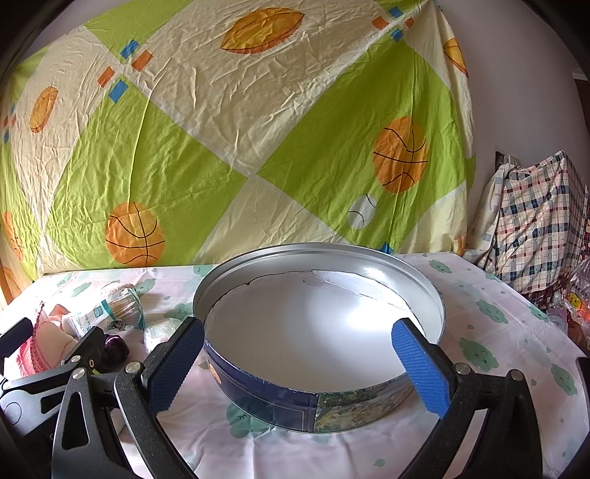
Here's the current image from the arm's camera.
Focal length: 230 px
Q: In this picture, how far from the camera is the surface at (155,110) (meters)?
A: Roughly 0.275 meters from the viewpoint.
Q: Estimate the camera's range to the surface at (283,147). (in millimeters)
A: The surface at (283,147) sits about 355 millimeters away.
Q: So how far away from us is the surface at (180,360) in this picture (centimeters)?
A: Roughly 7.9 centimeters from the viewpoint.
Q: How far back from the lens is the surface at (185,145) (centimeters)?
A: The surface at (185,145) sits about 31.3 centimeters away.
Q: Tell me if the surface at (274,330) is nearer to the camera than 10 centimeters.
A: no
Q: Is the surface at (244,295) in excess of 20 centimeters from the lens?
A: yes
